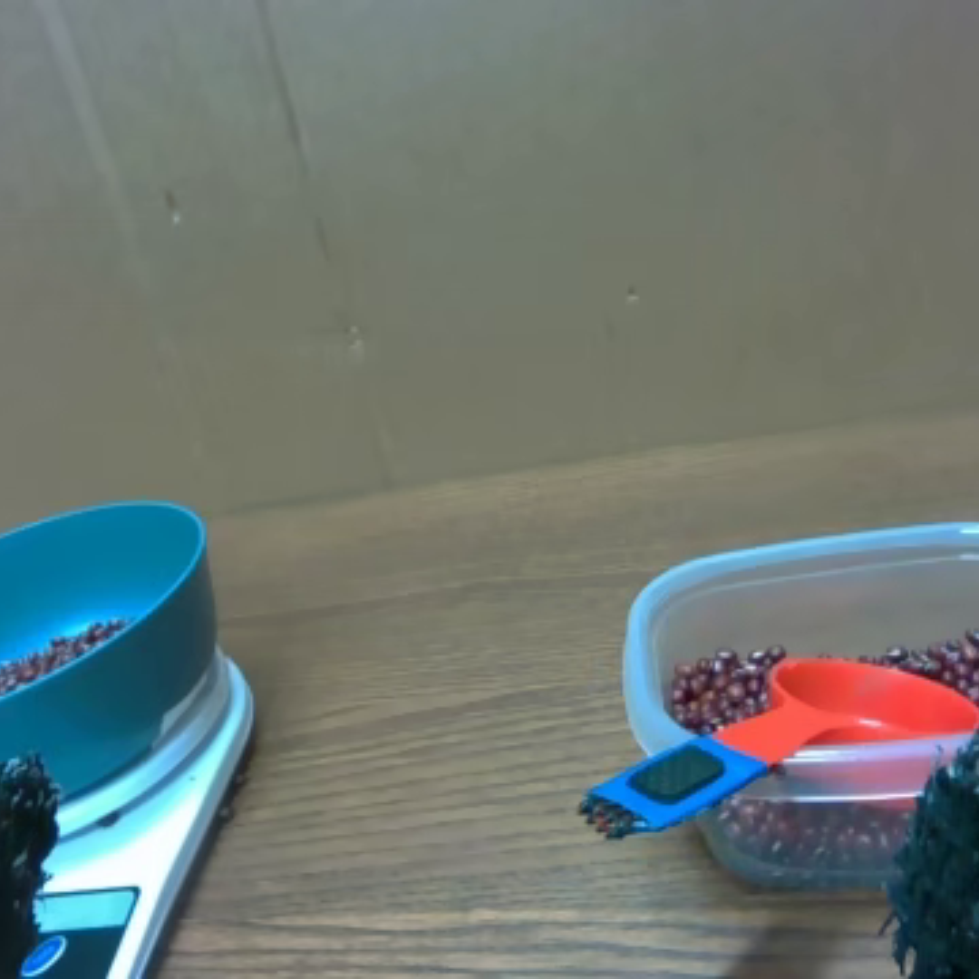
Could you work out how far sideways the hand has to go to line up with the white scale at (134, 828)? left by 5.5 inches
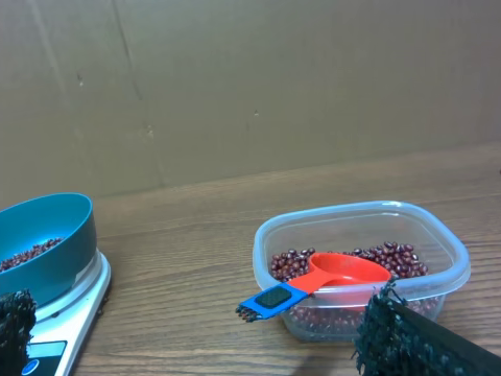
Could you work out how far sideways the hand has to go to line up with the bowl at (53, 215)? left by 7.7 inches
